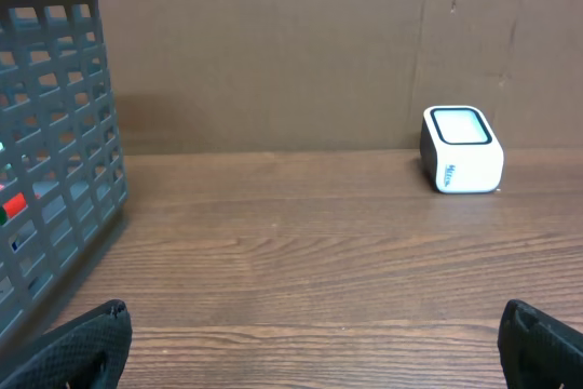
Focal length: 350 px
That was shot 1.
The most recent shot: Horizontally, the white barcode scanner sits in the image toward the right.
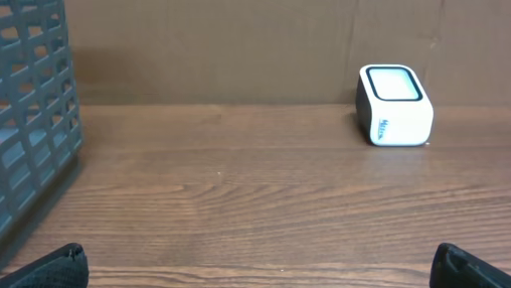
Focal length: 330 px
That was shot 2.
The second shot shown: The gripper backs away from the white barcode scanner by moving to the left.
